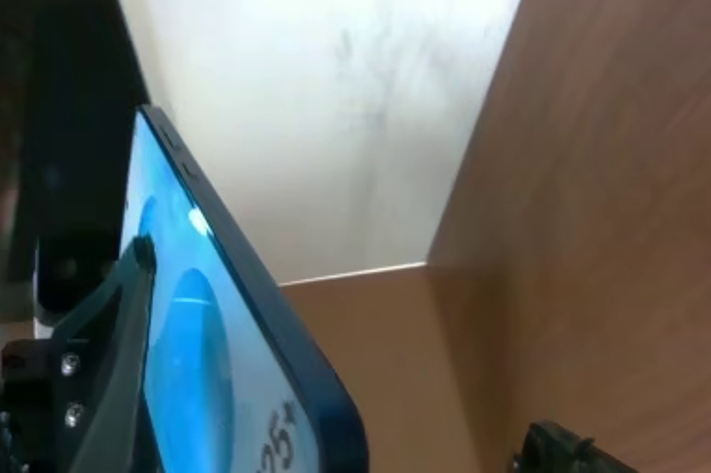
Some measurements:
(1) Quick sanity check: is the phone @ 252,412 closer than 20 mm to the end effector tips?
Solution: Yep.
